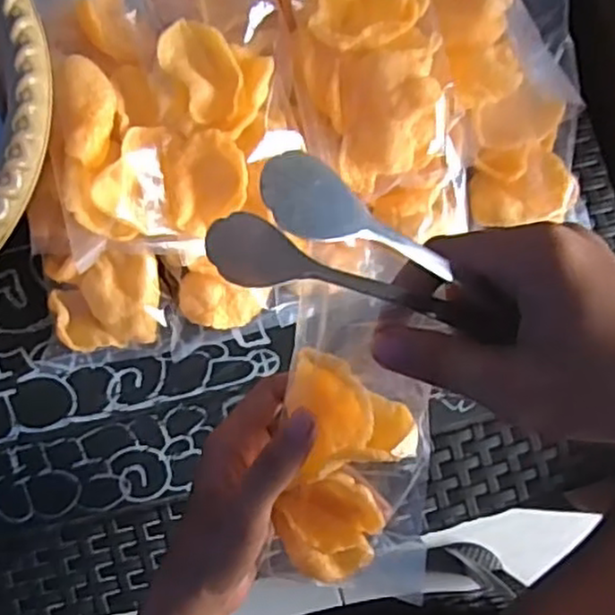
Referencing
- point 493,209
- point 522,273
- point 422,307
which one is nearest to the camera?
point 522,273

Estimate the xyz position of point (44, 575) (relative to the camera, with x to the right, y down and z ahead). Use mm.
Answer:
(-166, 168, 416)

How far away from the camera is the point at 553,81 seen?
0.49 meters

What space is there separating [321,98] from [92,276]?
0.565ft

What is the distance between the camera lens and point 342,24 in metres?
0.44

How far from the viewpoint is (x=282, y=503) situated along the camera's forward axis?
0.37 m

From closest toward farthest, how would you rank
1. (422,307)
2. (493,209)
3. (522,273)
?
(522,273) → (422,307) → (493,209)

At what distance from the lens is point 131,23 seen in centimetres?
41.9

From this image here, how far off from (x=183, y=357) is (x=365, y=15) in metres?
0.23

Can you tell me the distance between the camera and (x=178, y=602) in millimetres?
344

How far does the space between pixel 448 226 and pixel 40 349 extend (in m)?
0.28

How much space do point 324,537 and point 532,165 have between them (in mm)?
285

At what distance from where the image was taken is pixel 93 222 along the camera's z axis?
39.2 centimetres

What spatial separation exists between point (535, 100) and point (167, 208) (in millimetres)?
248

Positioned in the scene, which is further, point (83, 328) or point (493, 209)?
point (493, 209)

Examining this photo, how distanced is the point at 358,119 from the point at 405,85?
1.23 inches

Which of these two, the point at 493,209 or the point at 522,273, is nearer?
the point at 522,273

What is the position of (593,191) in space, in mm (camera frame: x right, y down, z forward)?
(199, -78, 544)

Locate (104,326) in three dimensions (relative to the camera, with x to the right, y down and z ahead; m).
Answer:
(-0.129, 0.013, 0.441)

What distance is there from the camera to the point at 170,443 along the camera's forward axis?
45.1 centimetres

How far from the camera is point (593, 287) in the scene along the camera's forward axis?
25.9 cm

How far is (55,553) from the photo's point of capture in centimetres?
41.9
